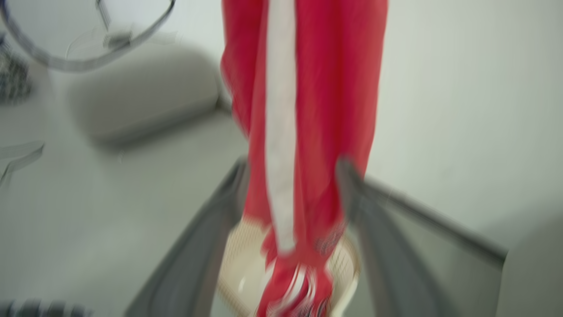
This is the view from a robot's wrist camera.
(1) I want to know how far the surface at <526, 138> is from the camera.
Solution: The estimated depth of the surface at <526, 138> from the camera is 13.7 inches.
